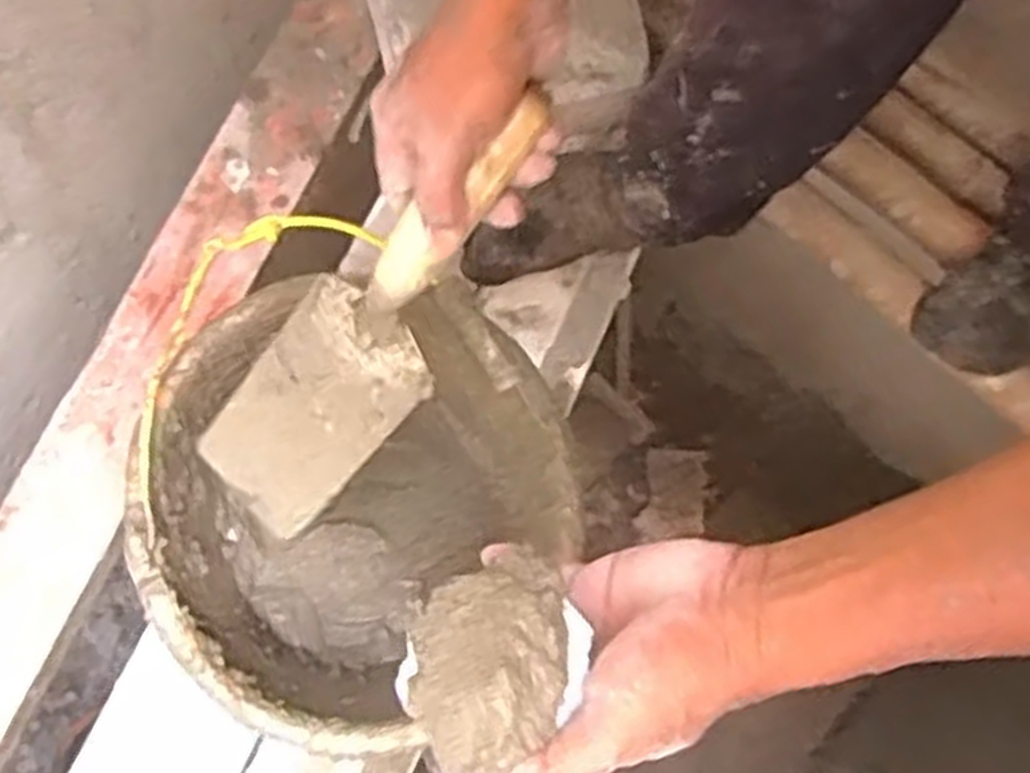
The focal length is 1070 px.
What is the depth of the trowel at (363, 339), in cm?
57.1
